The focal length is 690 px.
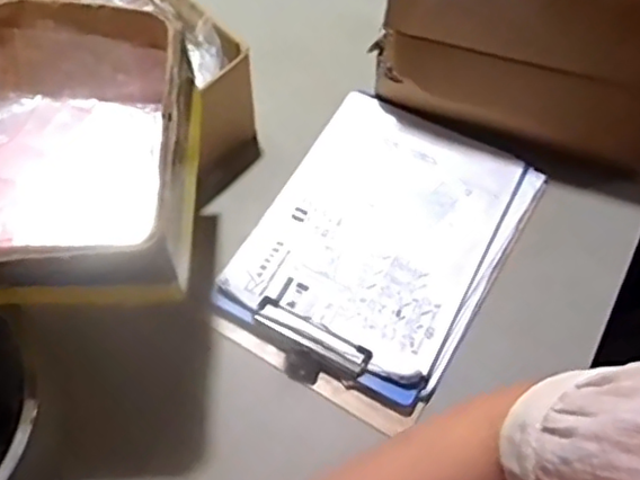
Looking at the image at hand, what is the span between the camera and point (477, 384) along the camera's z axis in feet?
2.028

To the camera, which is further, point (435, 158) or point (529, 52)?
point (435, 158)

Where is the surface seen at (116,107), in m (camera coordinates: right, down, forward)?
(-0.178, -0.116, 0.605)

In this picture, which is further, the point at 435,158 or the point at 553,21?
the point at 435,158

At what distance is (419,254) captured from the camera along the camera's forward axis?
68.5 cm

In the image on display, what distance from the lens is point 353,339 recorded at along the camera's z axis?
63.3cm

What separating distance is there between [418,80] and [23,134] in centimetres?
38.6

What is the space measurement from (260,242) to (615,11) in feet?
1.272

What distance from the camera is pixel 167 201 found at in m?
0.490

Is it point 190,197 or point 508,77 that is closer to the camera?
point 190,197

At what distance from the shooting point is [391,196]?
28.46 inches

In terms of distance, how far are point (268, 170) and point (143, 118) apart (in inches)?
6.99

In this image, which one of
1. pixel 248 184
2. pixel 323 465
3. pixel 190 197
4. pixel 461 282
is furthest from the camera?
pixel 248 184

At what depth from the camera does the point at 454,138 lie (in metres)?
0.759

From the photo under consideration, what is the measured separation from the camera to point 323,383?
0.626 meters

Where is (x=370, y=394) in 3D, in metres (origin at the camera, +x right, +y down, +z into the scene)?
(0.045, 0.138, 0.616)

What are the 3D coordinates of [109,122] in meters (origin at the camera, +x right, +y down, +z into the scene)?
(-0.183, -0.103, 0.601)

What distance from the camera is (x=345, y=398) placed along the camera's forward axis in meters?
0.619

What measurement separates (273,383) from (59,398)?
0.616 feet

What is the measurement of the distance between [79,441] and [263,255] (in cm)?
23.5

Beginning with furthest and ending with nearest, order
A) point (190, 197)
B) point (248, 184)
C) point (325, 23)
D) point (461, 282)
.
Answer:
point (325, 23)
point (248, 184)
point (461, 282)
point (190, 197)

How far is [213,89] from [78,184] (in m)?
0.184

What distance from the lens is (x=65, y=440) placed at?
0.595 m
